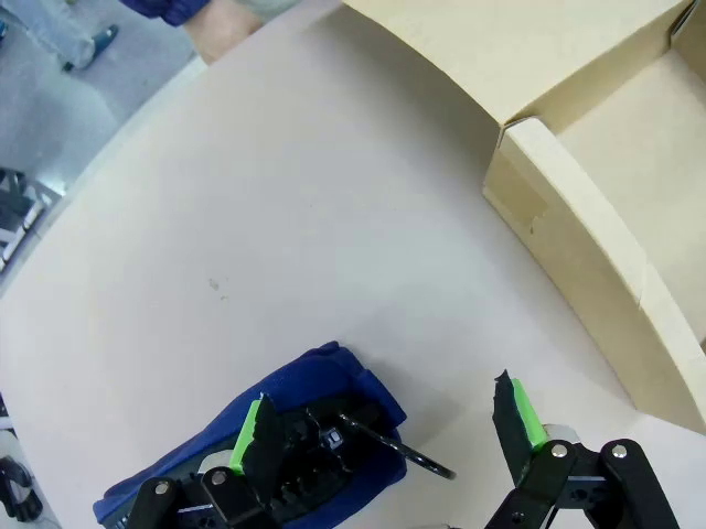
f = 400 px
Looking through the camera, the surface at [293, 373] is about 17 centimetres away.
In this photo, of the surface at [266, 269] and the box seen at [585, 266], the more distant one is the surface at [266, 269].
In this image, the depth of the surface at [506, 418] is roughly 11 centimetres.
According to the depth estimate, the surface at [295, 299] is 26 centimetres from the camera.
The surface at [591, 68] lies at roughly 17 centimetres from the camera.
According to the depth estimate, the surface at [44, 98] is 137 centimetres from the camera.
